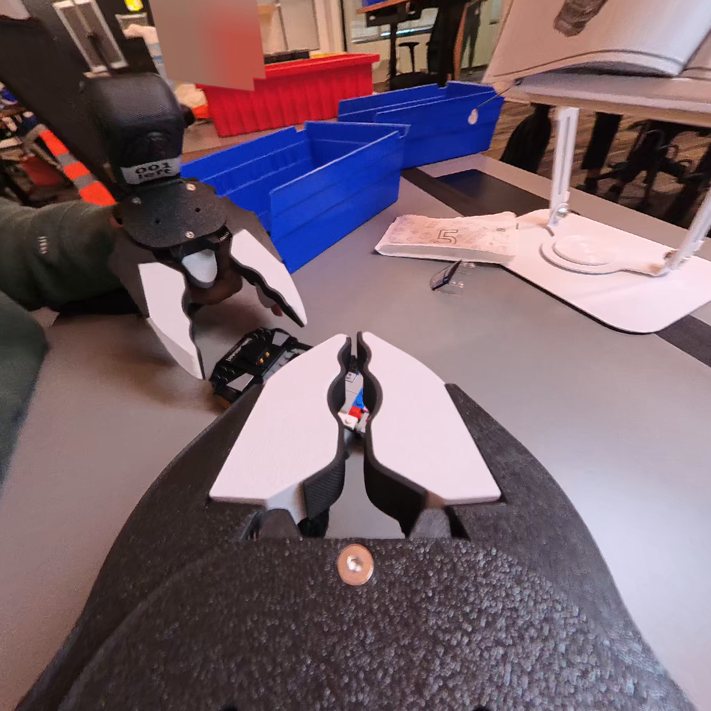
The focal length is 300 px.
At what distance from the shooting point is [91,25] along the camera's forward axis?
6.052ft

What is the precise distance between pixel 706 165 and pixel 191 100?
2.028 metres

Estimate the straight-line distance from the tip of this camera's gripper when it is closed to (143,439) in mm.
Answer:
203

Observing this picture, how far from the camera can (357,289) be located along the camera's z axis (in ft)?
1.136

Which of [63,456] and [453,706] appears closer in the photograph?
[453,706]

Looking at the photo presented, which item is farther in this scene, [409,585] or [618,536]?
[618,536]

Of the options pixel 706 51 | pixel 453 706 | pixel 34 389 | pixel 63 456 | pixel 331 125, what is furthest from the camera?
pixel 331 125

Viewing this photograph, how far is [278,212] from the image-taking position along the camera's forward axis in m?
0.317

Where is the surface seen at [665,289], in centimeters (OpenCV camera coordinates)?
(30.1, -6.4, 28.9)

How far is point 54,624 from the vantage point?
0.527 ft

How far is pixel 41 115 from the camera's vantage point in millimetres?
725

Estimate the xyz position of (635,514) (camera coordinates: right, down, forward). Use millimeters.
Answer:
(160, 91, 170)

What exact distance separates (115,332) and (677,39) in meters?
0.516

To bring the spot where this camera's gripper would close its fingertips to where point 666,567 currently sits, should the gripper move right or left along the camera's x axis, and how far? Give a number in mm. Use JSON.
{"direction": "right", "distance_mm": 160}

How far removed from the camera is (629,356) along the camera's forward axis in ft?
0.805

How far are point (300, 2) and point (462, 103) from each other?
21.628 feet

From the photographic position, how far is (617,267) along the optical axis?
0.315 m

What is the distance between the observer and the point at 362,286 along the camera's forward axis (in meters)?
0.349

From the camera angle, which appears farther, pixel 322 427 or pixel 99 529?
pixel 99 529

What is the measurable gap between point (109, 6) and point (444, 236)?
14.827 feet

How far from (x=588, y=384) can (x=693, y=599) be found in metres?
0.130

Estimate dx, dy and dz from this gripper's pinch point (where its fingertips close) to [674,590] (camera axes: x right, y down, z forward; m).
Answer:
(0.157, 0.124, 0.002)

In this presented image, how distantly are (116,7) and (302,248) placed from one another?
4.637 metres

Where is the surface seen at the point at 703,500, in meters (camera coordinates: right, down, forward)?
(0.200, 0.083, 0.171)

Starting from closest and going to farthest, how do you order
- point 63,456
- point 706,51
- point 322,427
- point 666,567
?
point 322,427, point 666,567, point 706,51, point 63,456

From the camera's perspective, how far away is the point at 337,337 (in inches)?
4.84

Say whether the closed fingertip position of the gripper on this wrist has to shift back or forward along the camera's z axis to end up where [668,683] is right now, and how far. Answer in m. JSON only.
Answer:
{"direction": "back", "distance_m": 0.103}
